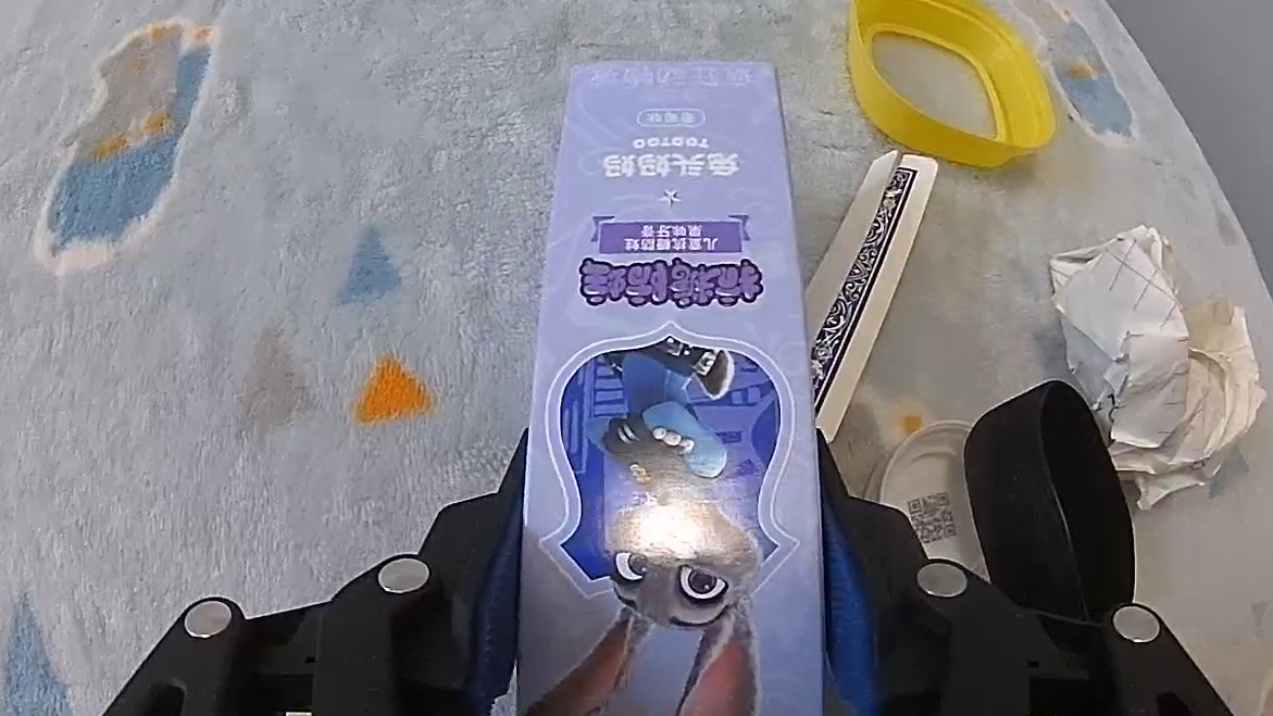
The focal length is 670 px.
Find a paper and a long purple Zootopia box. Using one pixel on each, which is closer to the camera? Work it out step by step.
Paper: pixel (1165, 373), depth ≈ 11.9 cm
Long purple Zootopia box: pixel (670, 667), depth ≈ 8.1 cm
Depths: 8.1 < 11.9
Closer: long purple Zootopia box
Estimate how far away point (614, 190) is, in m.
0.12
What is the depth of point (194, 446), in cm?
11.1
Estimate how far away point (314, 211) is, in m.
0.14
